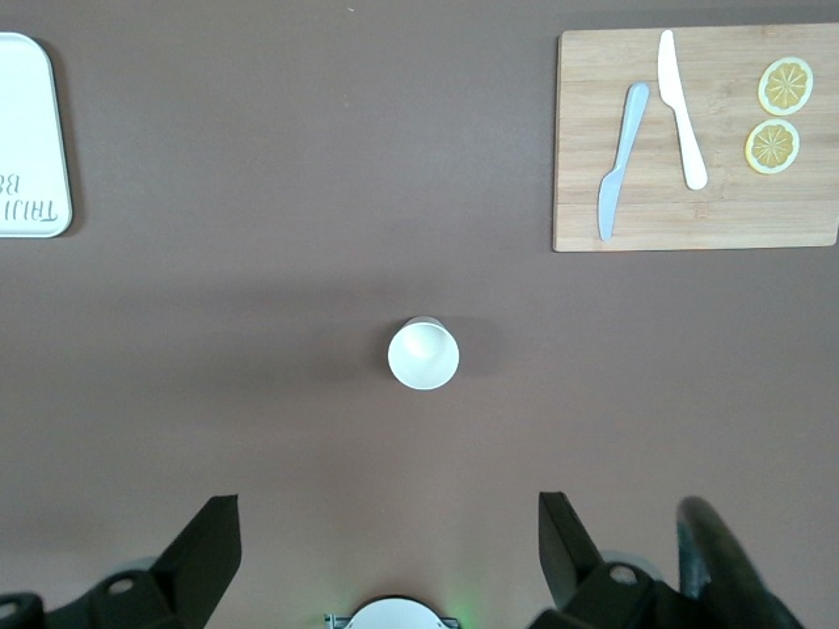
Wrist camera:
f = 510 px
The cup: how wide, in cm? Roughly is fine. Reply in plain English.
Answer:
The estimated width of the cup is 8 cm.
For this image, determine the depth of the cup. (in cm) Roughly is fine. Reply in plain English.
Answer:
From the viewpoint of this photo, the cup is 57 cm away.
